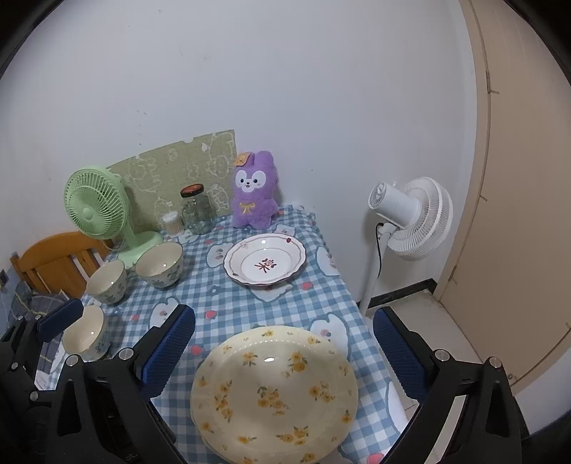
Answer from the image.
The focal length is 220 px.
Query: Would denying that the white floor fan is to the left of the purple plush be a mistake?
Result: no
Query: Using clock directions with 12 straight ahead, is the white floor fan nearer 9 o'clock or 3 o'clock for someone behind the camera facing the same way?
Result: 3 o'clock
